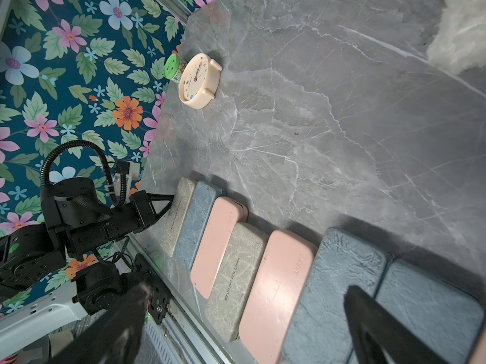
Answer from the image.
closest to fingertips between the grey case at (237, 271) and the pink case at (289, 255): The pink case.
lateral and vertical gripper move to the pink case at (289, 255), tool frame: 6.8 cm right and 11.7 cm down.
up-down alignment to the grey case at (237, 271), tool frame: 17.2 cm down.
